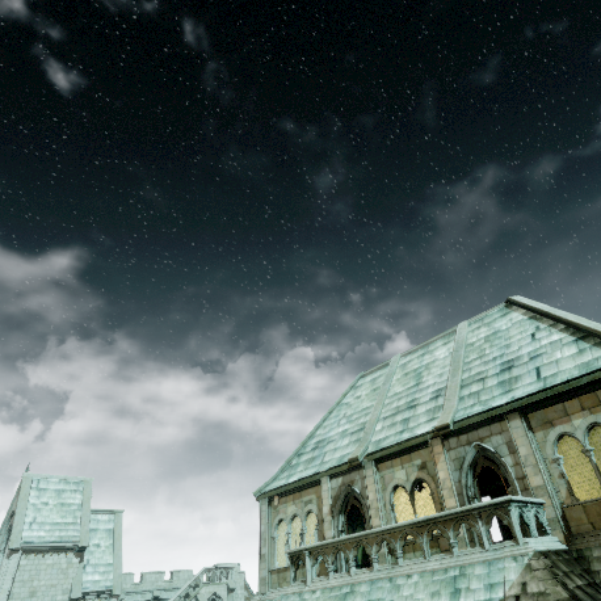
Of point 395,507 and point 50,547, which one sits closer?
point 395,507

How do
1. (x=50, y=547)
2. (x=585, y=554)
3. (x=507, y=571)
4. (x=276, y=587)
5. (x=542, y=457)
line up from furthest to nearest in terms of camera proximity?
(x=50, y=547)
(x=276, y=587)
(x=542, y=457)
(x=585, y=554)
(x=507, y=571)

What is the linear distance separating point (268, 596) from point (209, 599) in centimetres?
2925

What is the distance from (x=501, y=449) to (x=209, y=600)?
40411mm

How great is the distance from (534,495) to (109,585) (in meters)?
37.9

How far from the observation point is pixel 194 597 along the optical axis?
42.8m

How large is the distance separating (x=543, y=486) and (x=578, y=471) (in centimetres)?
1324

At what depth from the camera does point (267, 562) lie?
2050 centimetres

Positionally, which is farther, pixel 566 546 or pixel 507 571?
pixel 566 546

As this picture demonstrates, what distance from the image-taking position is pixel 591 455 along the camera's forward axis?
470 inches

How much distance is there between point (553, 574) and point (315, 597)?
8.06m

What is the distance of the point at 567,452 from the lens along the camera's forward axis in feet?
76.4

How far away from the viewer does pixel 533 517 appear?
1175 cm

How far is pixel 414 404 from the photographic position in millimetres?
18485

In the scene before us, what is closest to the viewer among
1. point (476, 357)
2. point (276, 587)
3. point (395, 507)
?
point (395, 507)

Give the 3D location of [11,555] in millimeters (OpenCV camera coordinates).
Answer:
(-20850, 18673, 35204)

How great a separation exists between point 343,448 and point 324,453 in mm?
1311

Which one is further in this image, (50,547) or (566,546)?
(50,547)

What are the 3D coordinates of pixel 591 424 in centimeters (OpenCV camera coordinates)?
(882, 380, 1217)

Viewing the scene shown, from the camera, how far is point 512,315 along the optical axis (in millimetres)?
18424

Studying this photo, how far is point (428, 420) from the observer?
55.0ft

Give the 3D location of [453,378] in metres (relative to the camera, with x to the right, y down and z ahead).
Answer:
(6.60, 3.38, 17.61)

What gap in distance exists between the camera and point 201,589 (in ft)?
142
